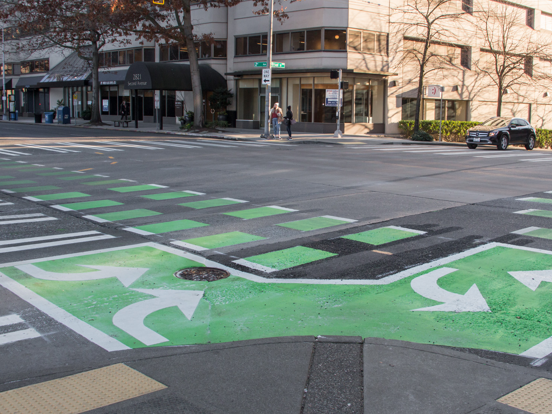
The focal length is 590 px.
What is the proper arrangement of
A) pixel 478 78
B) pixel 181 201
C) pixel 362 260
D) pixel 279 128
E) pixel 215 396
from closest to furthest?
1. pixel 215 396
2. pixel 362 260
3. pixel 181 201
4. pixel 279 128
5. pixel 478 78

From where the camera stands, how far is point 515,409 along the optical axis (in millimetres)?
3646

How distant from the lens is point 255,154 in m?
22.8

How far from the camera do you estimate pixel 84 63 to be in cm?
5917

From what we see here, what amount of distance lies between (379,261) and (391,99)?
34.0 m

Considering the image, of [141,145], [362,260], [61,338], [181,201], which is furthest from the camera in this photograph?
[141,145]

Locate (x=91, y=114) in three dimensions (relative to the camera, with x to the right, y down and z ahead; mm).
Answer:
(-16255, -8188, 52870)

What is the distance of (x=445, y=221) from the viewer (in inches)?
383

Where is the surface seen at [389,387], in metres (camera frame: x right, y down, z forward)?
(0.77, 1.23, 3.98)

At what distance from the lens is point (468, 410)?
3.66 meters

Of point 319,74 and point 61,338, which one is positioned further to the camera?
point 319,74

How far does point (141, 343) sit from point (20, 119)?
227 ft

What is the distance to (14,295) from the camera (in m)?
6.09

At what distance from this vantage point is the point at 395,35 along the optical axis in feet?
128

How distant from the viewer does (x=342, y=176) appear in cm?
1582

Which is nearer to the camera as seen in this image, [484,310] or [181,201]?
[484,310]

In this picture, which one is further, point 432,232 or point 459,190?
point 459,190

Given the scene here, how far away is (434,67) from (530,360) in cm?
3963

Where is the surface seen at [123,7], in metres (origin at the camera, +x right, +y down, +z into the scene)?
(-8.99, -11.85, 35.21)

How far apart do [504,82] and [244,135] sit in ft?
79.9

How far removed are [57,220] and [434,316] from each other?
6830 mm

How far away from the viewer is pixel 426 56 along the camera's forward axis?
126 feet

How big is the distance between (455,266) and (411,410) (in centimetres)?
368
